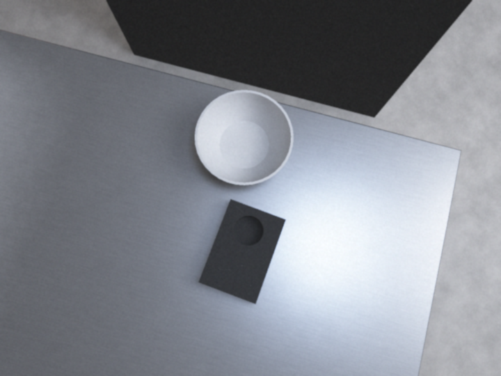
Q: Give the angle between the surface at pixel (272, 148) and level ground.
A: ~38 deg
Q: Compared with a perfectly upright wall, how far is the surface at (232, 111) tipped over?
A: ~44 deg
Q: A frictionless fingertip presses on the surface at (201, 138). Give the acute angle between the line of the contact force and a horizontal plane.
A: ~25 deg
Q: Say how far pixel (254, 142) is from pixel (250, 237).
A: ~13 cm
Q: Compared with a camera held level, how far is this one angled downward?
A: ~79 deg
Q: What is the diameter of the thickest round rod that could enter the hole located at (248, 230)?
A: ~4 cm
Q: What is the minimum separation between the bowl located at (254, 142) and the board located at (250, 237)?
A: ~2 cm
